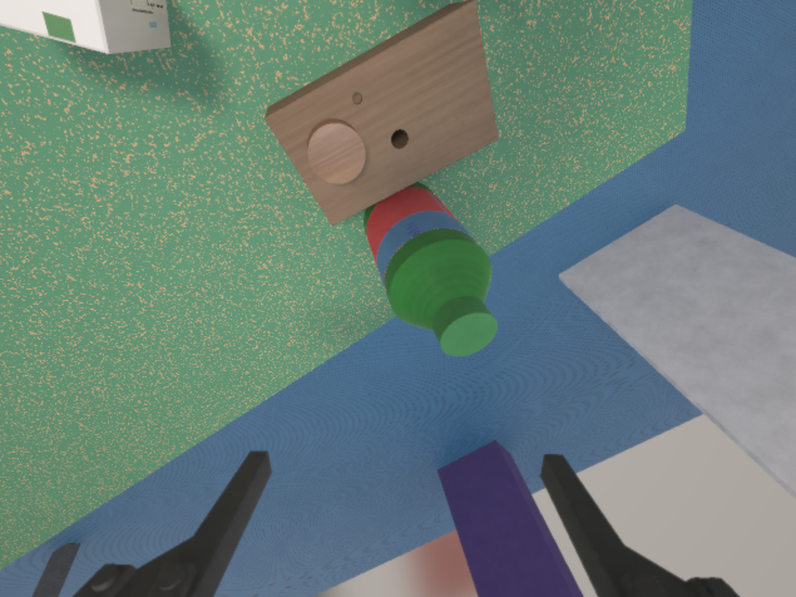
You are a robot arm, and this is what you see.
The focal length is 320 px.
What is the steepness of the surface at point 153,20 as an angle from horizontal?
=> About 90°.
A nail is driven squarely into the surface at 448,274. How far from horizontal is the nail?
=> About 36°.
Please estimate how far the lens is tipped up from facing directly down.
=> About 41°.
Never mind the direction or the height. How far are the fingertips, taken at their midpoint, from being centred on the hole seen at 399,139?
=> About 7.3 cm.
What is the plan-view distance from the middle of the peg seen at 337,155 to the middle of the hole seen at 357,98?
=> About 2.8 cm.
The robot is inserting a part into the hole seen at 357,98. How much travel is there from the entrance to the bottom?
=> About 0.4 cm.
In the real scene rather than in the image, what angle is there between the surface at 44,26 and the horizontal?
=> About 1°.
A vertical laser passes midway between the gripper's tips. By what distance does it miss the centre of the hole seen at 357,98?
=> About 8.6 cm.
